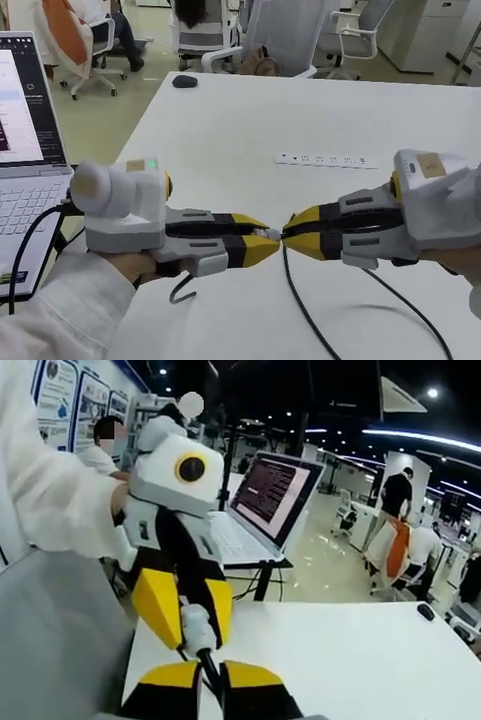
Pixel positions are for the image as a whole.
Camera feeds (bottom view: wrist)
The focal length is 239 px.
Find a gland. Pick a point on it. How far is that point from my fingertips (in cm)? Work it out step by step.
Where the fingertips would meet: pixel (222, 664), depth ≈ 12.5 cm
Gland: pixel (195, 624), depth ≈ 13.0 cm
Ahead = object depth - fingertip depth = 13.0 - 12.5 = 0.5 cm
Right of the fingertips ≈ -1.5 cm
Down from the fingertips ≈ -2.3 cm
Distance = √(ahead² + right² + down²) = √(0.5² + (-1.5)² + (-2.3)²) = 2.8 cm
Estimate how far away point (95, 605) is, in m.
0.37
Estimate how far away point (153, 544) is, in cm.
16.1
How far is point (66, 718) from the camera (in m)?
0.22
